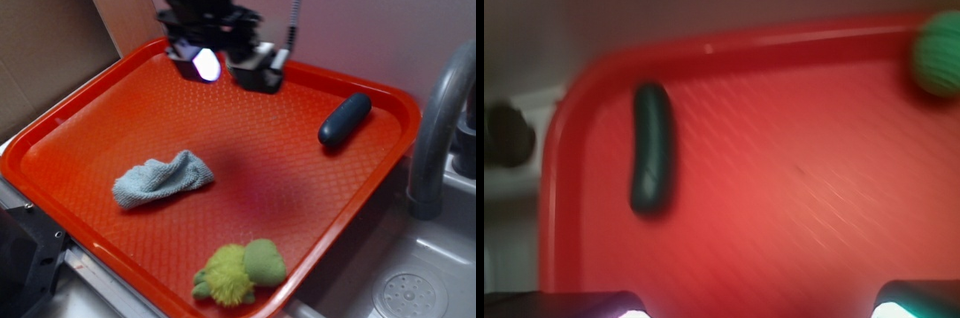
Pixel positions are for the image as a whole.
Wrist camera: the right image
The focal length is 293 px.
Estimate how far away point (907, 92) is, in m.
0.161
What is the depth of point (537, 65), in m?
0.183
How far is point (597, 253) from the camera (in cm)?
16.9
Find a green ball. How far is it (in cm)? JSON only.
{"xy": [955, 52], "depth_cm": 12.9}
